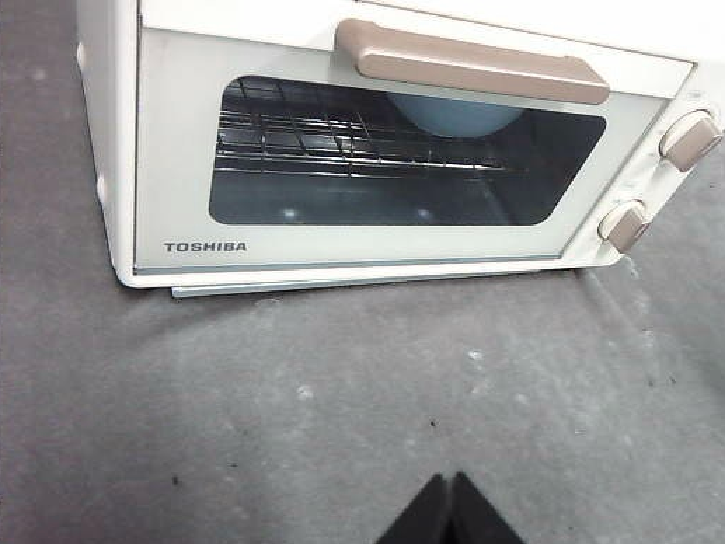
Which way is the beige handle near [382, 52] from the fingertips, left or right, and how far?
Answer:
2.8 centimetres left
In the wrist image, what vertical offset does the beige handle have from the end effector's pointing axis?
Answer:
8.8 centimetres up
How far away along the pointing direction is the beige handle from the gripper fingertips?
Answer:
17.0 centimetres
